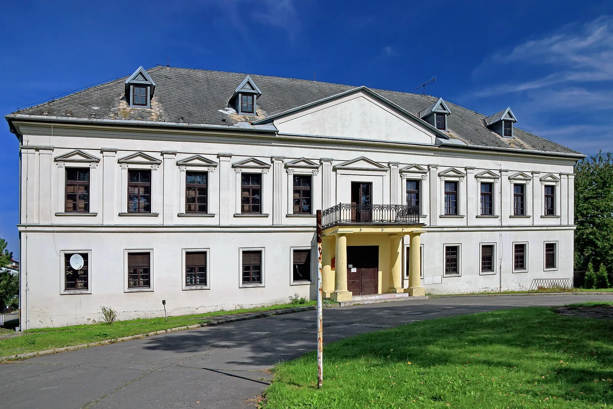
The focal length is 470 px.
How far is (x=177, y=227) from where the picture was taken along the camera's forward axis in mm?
20844

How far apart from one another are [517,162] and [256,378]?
2326cm

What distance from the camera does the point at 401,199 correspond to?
24.5 metres

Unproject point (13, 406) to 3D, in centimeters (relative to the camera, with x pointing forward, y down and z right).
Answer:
(804, 343, -500)

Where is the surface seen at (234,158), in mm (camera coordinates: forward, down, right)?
(21844, -2107, -3333)

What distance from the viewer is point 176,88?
23484mm

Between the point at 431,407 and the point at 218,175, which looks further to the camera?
the point at 218,175

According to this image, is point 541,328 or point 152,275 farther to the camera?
point 152,275

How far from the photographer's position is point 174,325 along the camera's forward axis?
1662cm

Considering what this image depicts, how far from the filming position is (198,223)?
2122 centimetres

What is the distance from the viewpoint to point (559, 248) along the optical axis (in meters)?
28.4

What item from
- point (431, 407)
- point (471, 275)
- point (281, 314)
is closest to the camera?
point (431, 407)

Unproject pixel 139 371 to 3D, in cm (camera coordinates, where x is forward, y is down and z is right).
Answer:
(1013, 358, -358)

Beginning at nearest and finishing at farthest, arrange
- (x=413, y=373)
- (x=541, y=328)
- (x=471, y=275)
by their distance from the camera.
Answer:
(x=413, y=373)
(x=541, y=328)
(x=471, y=275)

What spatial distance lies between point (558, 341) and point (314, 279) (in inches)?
547

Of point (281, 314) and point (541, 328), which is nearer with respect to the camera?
point (541, 328)

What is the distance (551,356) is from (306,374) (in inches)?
176

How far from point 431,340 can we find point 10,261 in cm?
4090

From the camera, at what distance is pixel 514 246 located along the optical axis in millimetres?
27359

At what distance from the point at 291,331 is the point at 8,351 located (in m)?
7.92

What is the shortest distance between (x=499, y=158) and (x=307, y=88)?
11666mm

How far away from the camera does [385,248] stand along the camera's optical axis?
24141mm

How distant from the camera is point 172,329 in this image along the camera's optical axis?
52.5ft
